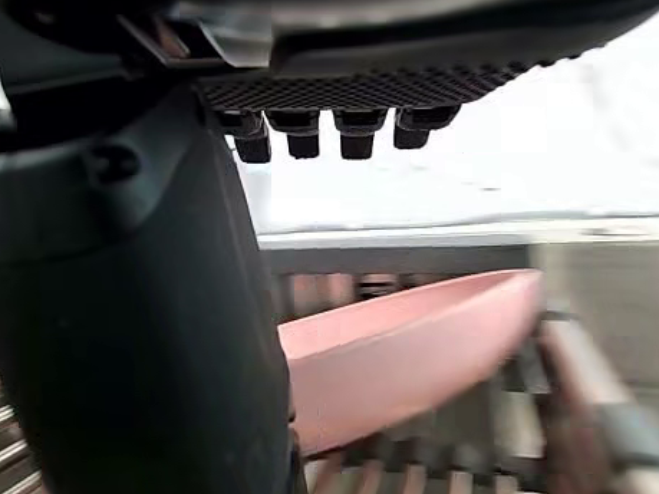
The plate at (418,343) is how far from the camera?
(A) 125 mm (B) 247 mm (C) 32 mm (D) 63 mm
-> A
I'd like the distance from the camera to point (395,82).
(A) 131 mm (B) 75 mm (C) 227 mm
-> B
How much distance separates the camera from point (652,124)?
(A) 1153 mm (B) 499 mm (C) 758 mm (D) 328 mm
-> D
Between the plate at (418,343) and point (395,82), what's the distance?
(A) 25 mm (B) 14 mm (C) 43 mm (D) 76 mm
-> D
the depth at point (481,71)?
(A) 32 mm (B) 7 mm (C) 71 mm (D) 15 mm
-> C
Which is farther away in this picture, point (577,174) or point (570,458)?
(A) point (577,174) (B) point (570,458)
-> A
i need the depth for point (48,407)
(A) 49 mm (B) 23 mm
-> A
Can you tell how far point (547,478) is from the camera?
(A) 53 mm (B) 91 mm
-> B
